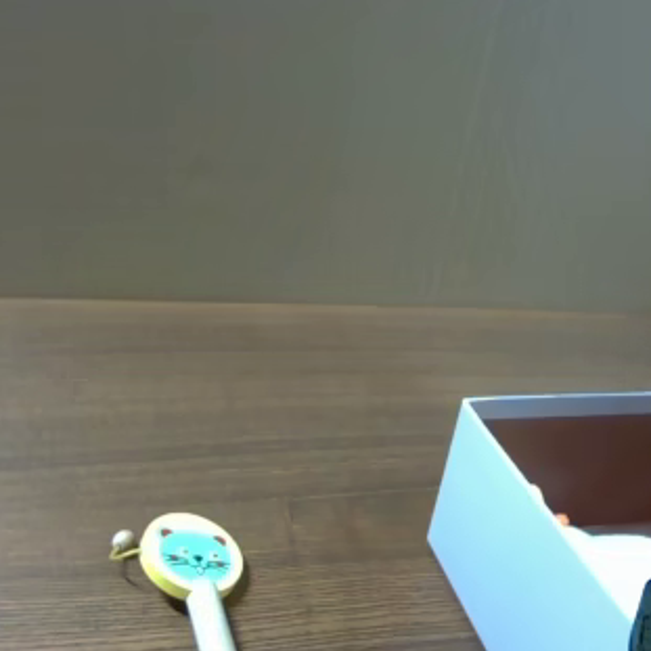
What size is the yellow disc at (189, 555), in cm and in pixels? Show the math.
True span ~ 4.9 cm
Edge pixels: (139, 555), (241, 555)
Span in pixels = 241 - 139 = 102 px
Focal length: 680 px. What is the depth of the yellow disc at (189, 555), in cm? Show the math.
Depth = focal length * true span / span in pixels = 680 * 4.9 / 102 = 32.7 cm
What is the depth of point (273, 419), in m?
0.46
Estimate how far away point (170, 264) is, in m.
0.60
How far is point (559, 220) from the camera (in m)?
0.65
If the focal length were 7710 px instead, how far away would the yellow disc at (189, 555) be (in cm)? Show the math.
Depth = focal length * true span / span in pixels = 7710 * 4.9 / 102 = 370.4 cm
